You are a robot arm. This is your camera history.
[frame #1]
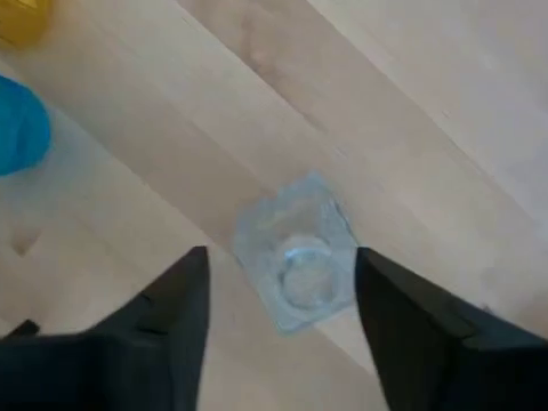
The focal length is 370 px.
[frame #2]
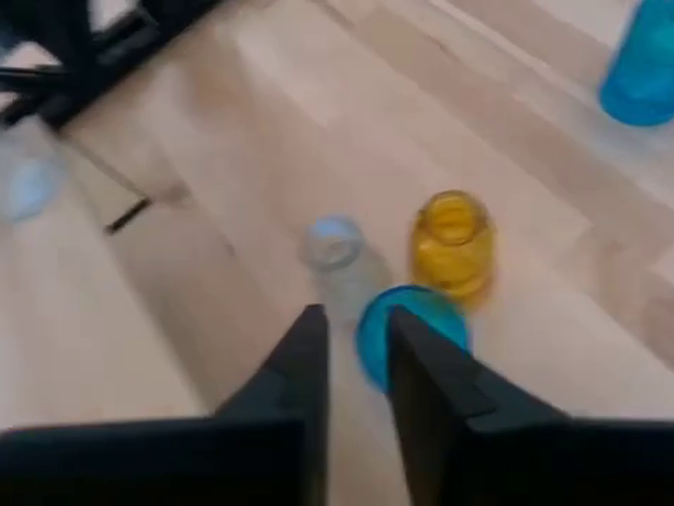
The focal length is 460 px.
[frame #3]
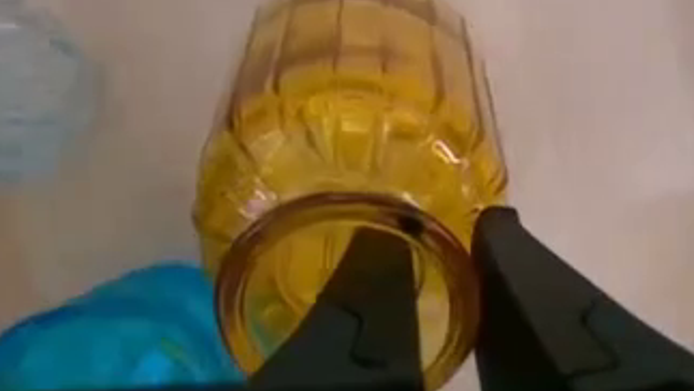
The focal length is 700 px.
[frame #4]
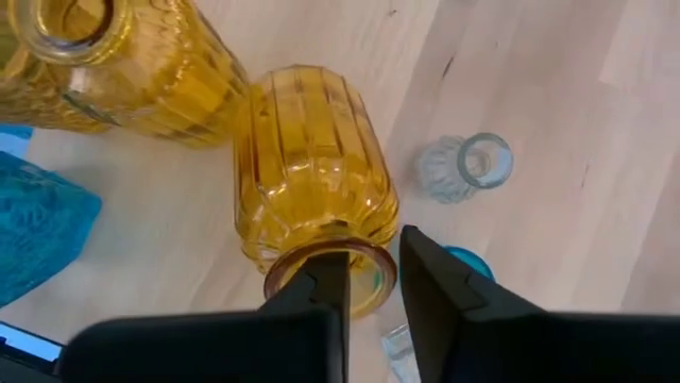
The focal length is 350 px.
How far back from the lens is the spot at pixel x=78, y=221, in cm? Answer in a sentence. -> From where the picture was taken, the spot at pixel x=78, y=221 is about 17 cm away.
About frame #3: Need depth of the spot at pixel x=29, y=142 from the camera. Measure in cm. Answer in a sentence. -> The spot at pixel x=29, y=142 has a depth from the camera of 24 cm.
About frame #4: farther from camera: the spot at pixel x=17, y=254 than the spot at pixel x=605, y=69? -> No.
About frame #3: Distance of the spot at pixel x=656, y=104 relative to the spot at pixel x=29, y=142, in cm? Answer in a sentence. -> The real-world distance between the spot at pixel x=29, y=142 and the spot at pixel x=656, y=104 is approximately 21 cm.
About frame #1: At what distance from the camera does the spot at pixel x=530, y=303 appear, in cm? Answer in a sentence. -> The scene depth at the spot at pixel x=530, y=303 is 24 cm.
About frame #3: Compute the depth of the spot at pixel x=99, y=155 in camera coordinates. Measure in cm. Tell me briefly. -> The depth of the spot at pixel x=99, y=155 is 24 cm.
